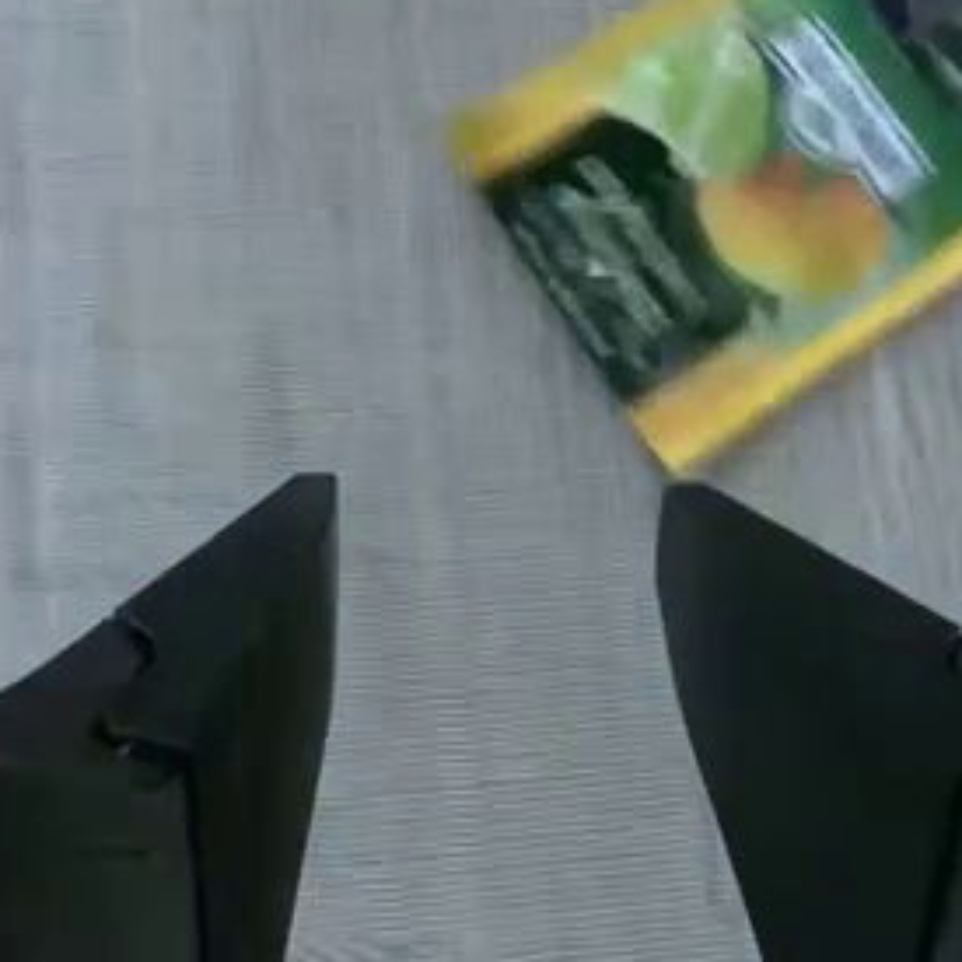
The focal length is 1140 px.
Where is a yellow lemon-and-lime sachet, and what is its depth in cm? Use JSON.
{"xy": [746, 190], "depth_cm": 18.1}
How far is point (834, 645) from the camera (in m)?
0.073
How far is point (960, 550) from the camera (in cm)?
17.0
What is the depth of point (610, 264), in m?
0.177
